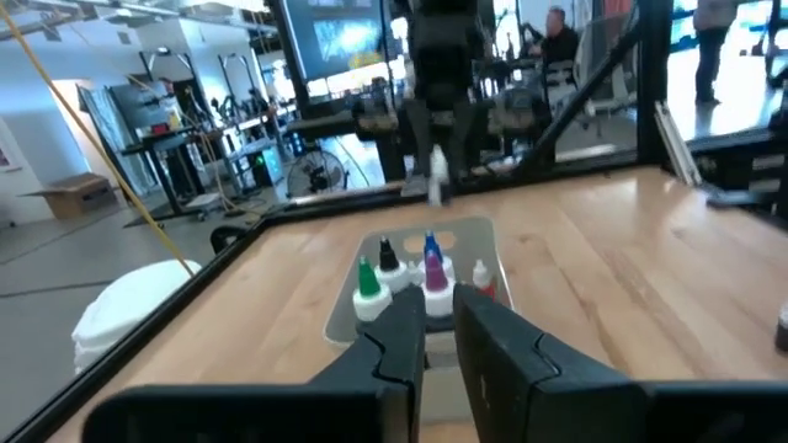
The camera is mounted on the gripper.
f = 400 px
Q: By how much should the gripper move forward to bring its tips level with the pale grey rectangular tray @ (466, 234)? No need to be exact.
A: I'd say 30 cm.
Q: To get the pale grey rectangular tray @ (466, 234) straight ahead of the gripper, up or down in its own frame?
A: To aim directly at the pale grey rectangular tray @ (466, 234), the end effector must shift, in its own frame, down.
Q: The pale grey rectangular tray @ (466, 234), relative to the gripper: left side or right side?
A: For the pale grey rectangular tray @ (466, 234), it's right.
